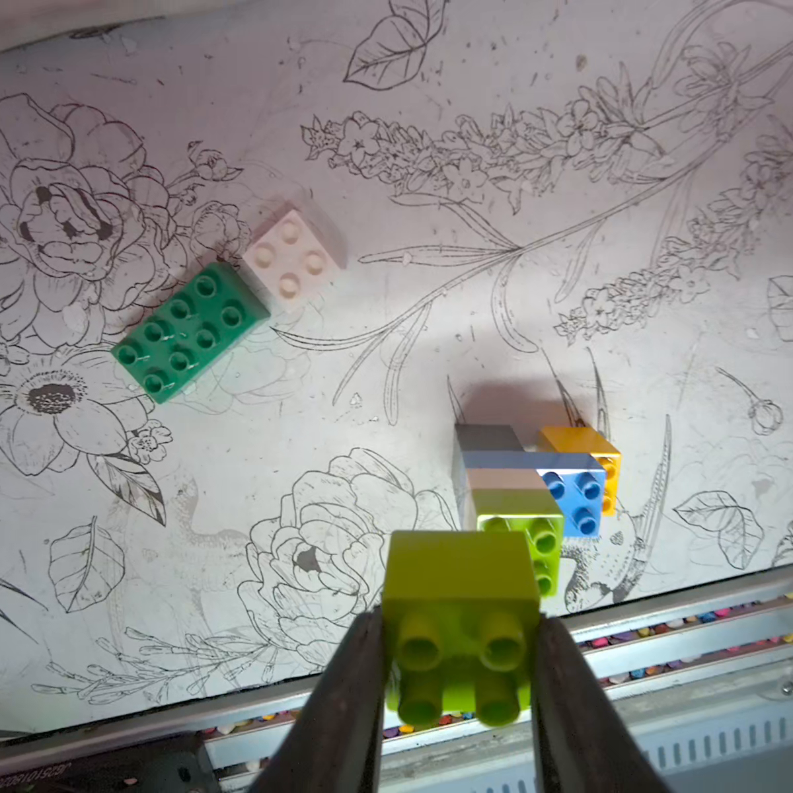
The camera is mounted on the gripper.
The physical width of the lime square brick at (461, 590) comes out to 2.9cm.
